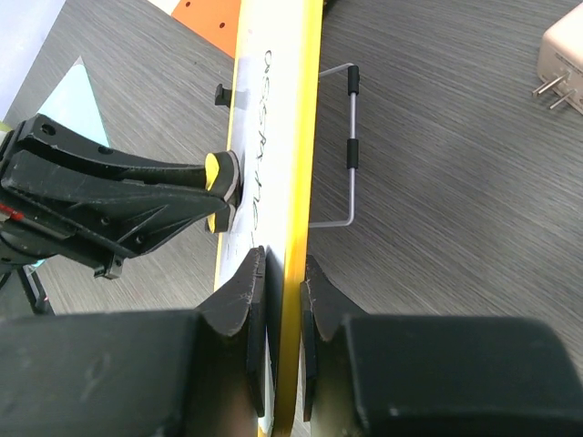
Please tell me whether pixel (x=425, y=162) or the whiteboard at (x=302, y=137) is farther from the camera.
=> pixel (x=425, y=162)
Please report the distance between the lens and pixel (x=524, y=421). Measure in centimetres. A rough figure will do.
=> 3
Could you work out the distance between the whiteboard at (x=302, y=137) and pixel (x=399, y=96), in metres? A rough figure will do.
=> 0.25
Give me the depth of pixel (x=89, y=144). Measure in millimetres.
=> 229
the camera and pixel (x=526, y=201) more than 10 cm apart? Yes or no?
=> yes
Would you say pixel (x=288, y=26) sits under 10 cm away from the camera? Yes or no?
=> no
